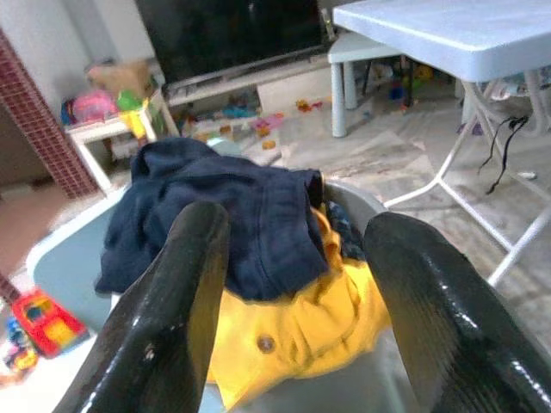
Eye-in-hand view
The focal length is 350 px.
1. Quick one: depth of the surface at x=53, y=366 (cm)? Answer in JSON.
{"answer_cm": 105.8}
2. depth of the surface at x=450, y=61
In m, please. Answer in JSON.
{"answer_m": 0.505}
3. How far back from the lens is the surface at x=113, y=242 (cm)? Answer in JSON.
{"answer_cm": 31.8}
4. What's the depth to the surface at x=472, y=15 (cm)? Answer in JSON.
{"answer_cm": 57.2}
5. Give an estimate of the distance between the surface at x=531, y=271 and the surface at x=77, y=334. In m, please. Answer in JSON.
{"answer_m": 1.388}
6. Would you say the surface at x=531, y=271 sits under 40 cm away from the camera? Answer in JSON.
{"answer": false}
